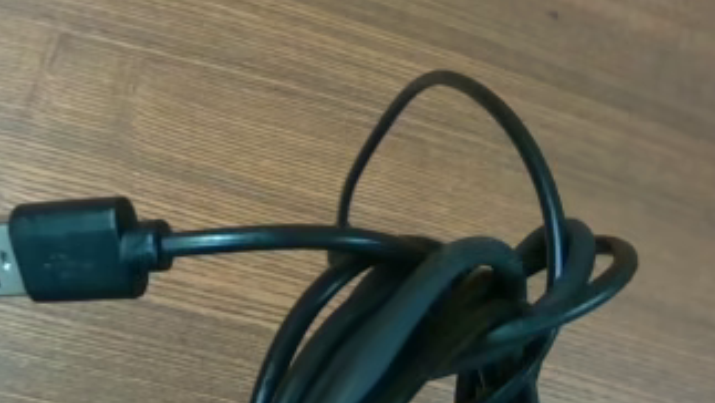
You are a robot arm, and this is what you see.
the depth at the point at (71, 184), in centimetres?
Estimated at 27.6 cm.
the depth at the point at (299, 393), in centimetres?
Estimated at 8.8 cm.
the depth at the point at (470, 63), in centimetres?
Estimated at 36.0 cm.
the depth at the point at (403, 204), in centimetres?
Estimated at 32.4 cm.
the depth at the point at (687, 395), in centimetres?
Estimated at 34.2 cm.
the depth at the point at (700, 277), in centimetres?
Estimated at 36.6 cm.
